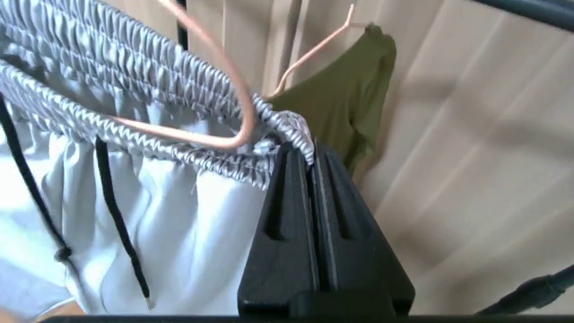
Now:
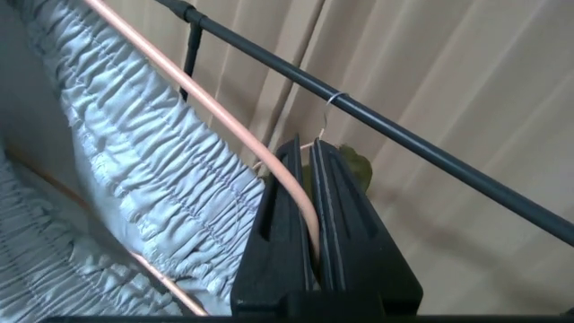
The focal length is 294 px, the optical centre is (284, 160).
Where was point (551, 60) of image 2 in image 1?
out of view
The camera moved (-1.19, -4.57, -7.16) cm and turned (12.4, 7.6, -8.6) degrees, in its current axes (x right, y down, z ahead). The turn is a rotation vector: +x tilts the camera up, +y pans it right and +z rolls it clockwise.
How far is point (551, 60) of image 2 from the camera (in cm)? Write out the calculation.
In image 1: out of view, so can't triangulate
Depth: about 43.0 cm
